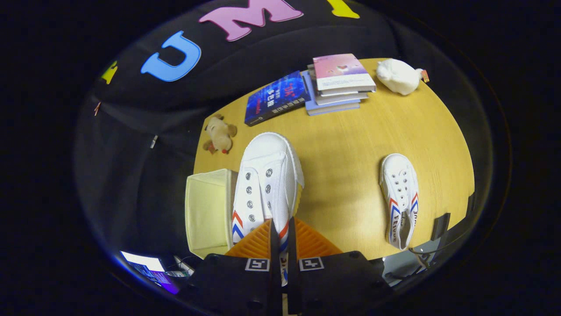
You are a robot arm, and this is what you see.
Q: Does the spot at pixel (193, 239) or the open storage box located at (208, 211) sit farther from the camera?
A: the open storage box located at (208, 211)
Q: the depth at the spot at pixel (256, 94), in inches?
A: 21.0 in
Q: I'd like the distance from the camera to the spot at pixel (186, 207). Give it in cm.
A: 32.5 cm
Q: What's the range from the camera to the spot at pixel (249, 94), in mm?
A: 646 mm
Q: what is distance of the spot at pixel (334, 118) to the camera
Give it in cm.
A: 38.4 cm
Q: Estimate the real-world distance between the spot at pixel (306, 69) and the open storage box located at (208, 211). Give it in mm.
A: 779 mm
